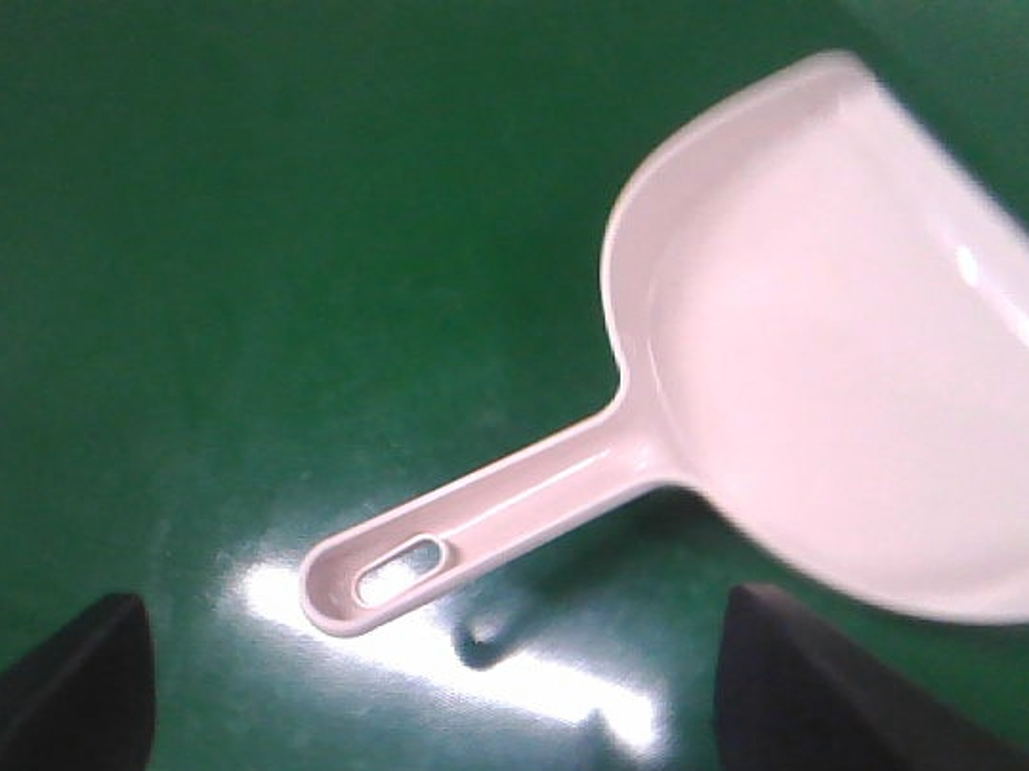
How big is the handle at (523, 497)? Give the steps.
Real span ≈ 12.0 cm
Edge pixels: (306, 606), (644, 437)
Apparent span = √((644 - 306)² + (606 - 437)²) = 378 px
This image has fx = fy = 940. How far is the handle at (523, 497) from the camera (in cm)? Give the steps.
Distance from the camera = focal length × real span / apparent span = 940 × 12.0 / 378 = 29.8 cm
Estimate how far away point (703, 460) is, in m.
0.36
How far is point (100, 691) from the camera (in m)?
0.10
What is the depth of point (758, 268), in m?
0.38
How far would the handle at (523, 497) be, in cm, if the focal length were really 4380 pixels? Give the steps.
Distance from the camera = focal length × real span / apparent span = 4380 × 12.0 / 378 = 139.0 cm
